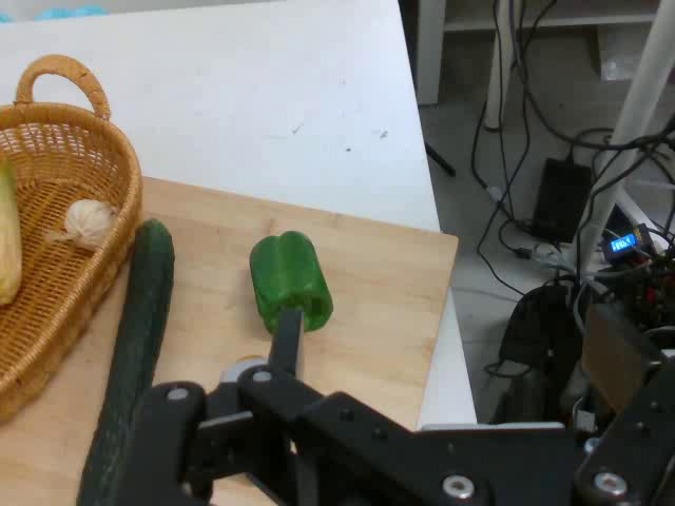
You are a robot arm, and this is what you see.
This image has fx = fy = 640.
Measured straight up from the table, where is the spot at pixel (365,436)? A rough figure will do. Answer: 404 mm
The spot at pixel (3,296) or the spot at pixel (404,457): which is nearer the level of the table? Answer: the spot at pixel (3,296)
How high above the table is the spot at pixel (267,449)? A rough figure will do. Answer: 378 mm
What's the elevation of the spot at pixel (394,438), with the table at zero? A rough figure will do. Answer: 405 mm
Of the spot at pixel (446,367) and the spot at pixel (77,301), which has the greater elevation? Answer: the spot at pixel (77,301)
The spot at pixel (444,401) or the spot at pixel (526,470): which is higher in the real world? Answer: the spot at pixel (526,470)
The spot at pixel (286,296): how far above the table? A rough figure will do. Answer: 66 mm
